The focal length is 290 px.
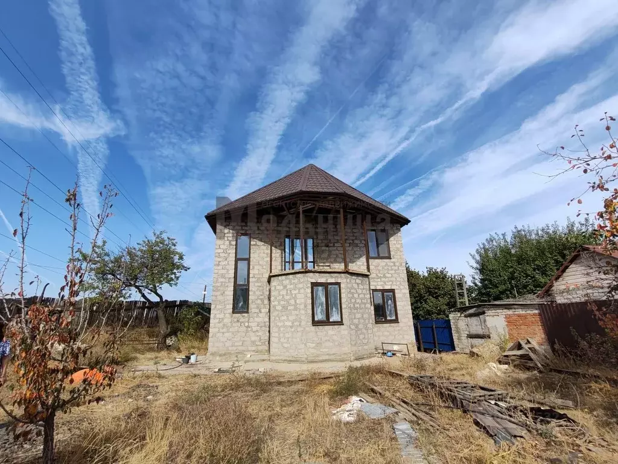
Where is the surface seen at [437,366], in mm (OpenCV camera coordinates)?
(3908, 4092, 8953)

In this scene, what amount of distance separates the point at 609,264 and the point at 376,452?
4135mm

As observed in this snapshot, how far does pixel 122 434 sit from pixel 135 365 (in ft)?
26.6

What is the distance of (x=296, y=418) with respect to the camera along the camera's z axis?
5.07 meters

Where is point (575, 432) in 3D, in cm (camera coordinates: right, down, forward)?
(366, 275, 404)

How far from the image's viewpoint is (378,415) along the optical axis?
195 inches

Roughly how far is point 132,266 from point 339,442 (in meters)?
14.5

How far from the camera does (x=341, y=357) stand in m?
10.5

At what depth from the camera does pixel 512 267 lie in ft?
74.5

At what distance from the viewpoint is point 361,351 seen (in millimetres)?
11094

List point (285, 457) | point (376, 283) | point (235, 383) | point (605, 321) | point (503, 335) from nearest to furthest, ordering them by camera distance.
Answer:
point (285, 457) → point (605, 321) → point (235, 383) → point (503, 335) → point (376, 283)

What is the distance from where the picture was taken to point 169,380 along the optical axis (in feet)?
27.1

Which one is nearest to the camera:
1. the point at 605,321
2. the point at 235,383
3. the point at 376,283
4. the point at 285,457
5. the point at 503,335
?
the point at 285,457

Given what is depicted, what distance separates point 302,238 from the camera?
11469mm

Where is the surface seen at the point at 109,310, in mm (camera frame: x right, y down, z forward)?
(-2321, 909, 3418)

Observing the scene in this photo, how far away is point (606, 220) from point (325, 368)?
26.9 feet

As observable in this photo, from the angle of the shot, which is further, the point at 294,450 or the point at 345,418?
the point at 345,418

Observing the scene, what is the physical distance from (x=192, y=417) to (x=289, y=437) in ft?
4.85

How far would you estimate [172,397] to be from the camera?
636cm

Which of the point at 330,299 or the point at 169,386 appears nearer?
the point at 169,386

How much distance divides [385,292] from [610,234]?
10.2 meters

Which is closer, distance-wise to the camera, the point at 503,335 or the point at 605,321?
the point at 605,321

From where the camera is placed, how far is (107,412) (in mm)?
5391
